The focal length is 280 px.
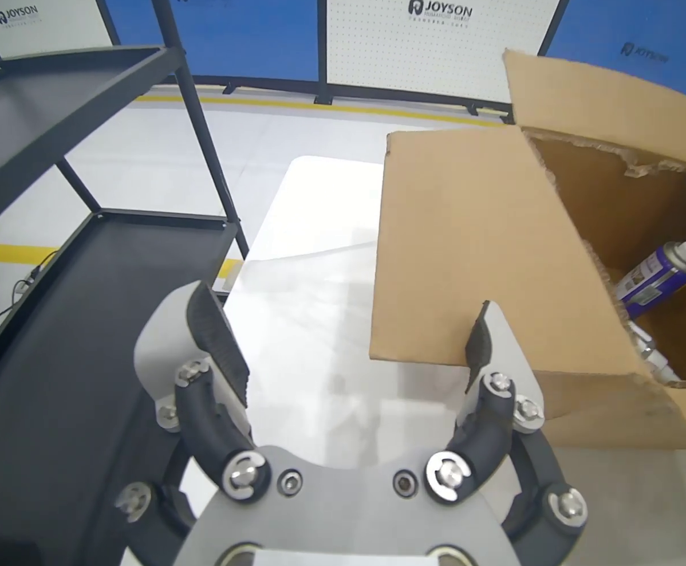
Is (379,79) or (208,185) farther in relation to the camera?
(379,79)

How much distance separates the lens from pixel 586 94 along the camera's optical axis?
0.257 metres

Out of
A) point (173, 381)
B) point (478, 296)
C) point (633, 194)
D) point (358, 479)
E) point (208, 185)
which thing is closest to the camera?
point (358, 479)

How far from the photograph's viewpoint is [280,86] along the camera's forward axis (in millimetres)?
2103

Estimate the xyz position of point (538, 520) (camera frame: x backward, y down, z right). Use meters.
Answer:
(-0.056, 0.054, 0.045)

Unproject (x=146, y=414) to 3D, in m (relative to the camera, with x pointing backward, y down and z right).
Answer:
(-0.420, 0.210, -0.316)

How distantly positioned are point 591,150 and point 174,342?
1.186 ft

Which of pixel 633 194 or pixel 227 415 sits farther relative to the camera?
pixel 633 194

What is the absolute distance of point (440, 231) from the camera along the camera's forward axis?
171 mm

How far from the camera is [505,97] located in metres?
2.073

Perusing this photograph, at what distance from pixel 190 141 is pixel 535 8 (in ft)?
7.820

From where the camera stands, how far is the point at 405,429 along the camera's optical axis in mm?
237

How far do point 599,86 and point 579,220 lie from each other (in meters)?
0.143

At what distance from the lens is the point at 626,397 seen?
129mm

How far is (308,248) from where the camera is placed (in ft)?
1.186

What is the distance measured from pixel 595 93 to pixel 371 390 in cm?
37.8

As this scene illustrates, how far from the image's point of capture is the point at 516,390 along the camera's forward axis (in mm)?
81
